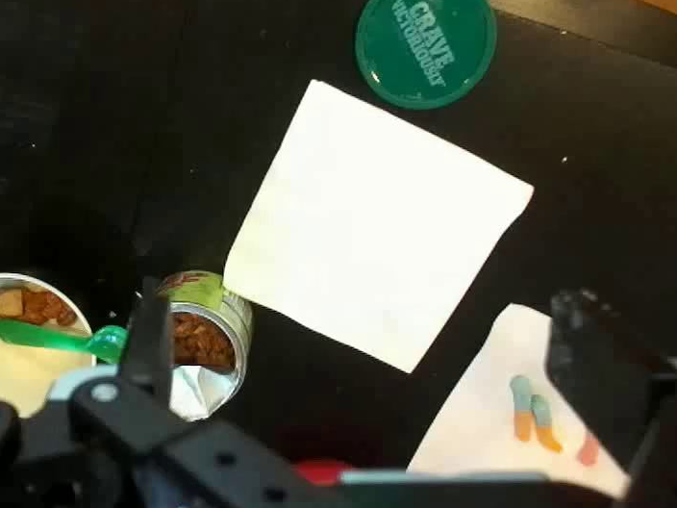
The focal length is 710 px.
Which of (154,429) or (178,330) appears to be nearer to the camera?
(154,429)

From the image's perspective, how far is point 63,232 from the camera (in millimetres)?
519

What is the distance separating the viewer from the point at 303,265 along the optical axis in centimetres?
52.1

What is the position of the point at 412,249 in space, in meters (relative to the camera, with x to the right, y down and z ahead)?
(0.051, -0.003, 0.518)

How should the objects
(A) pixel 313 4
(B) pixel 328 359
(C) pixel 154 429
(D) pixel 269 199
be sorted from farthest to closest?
(B) pixel 328 359 → (D) pixel 269 199 → (A) pixel 313 4 → (C) pixel 154 429

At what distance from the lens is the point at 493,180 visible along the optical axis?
500mm

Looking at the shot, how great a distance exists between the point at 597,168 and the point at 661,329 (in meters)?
0.130

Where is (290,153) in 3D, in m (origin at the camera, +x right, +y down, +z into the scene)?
(-0.034, -0.070, 0.493)

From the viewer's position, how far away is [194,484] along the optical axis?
0.085 meters

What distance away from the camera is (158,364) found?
0.406ft

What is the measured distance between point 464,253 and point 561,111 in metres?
0.113

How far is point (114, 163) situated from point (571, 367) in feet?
1.346

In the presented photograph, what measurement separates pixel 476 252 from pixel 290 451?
0.220 metres

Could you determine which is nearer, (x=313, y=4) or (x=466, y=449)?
(x=313, y=4)

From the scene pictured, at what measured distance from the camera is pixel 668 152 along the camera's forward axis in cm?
49.6

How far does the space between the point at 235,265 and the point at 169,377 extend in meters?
0.389

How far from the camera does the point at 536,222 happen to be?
1.680 feet

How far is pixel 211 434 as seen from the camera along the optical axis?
3.74 inches

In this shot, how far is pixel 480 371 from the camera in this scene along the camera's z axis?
0.552 meters

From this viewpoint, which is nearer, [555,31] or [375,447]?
[555,31]

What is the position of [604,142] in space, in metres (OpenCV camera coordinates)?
(0.172, -0.073, 0.493)

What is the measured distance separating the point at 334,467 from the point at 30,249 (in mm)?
295

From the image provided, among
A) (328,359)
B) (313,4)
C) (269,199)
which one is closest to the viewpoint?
(313,4)
